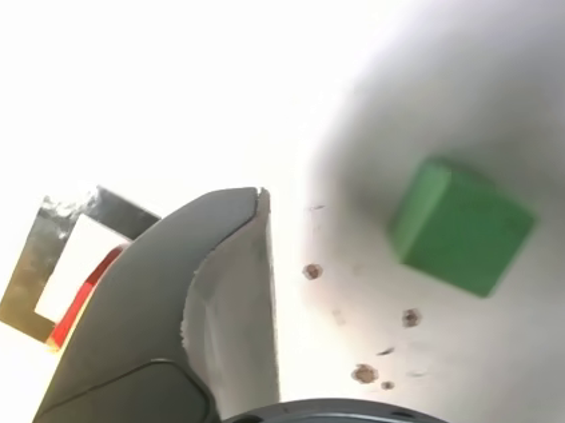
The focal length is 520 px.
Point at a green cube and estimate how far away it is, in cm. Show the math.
Position in the image: (464, 224)
Edges: (403, 197), (515, 258)
Size in the image = √((515 - 403)² + (258 - 197)²) = 128 px
Actual size ≈ 5.3 cm
Depth = focal length · actual size / size in the image = 520 · 5.3 / 128 = 21.5 cm
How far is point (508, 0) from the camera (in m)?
0.204
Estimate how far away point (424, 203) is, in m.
0.207
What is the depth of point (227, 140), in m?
0.230
